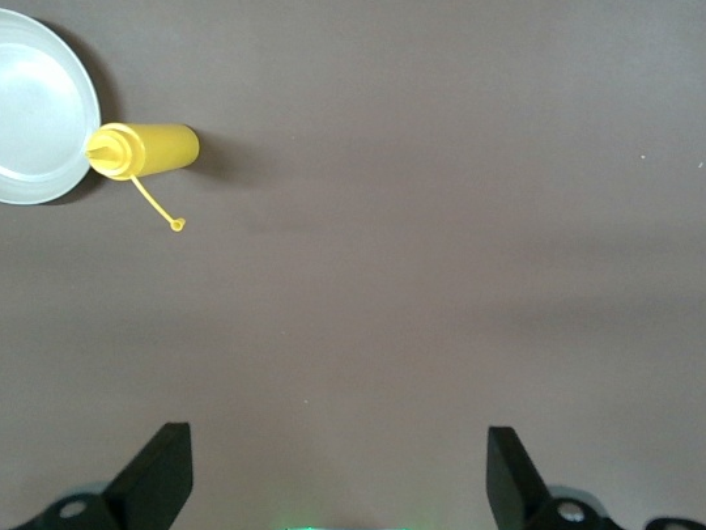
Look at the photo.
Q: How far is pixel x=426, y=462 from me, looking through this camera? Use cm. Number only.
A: 66.2
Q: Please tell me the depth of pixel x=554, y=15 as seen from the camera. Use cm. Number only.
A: 50.1
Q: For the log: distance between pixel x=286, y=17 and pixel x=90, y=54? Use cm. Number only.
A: 21.6
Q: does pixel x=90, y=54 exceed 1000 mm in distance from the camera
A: no
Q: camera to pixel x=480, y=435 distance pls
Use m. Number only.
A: 0.644
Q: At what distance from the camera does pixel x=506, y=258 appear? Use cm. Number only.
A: 57.7
